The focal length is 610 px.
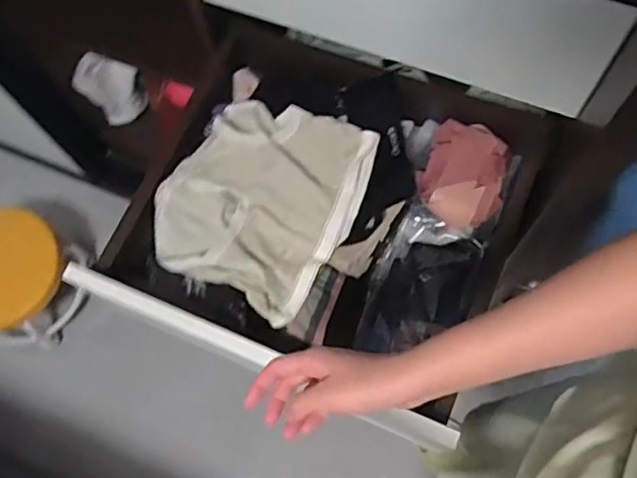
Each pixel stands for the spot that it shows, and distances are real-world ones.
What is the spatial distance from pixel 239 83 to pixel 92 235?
816mm

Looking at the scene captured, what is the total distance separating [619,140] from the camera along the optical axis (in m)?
0.671

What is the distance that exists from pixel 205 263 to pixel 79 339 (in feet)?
2.556

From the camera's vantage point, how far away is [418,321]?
75.0 cm

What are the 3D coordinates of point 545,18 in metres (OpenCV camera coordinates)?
(0.214, -0.208, 0.572)

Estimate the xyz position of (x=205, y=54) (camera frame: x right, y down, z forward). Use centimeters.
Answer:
(-16.6, -27.2, 89.5)

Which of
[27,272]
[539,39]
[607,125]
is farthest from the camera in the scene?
[27,272]

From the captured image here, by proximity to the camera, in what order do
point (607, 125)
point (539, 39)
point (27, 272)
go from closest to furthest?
point (539, 39)
point (607, 125)
point (27, 272)

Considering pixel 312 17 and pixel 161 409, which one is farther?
pixel 161 409

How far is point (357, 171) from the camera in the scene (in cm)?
73.1

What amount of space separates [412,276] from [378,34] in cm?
29.7

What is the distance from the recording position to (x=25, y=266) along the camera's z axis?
1.279 m

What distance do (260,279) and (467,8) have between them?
1.205 ft

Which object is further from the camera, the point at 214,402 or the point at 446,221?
the point at 214,402

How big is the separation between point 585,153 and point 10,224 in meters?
1.095

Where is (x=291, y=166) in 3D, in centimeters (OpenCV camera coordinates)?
(-3.3, -8.7, 72.9)

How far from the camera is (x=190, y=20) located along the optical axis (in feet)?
2.700

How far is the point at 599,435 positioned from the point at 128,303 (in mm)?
496

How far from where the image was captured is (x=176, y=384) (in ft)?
4.308

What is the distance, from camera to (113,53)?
96.6cm

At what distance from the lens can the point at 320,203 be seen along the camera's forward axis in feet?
2.389

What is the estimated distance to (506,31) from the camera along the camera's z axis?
0.612m

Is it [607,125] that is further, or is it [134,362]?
[134,362]
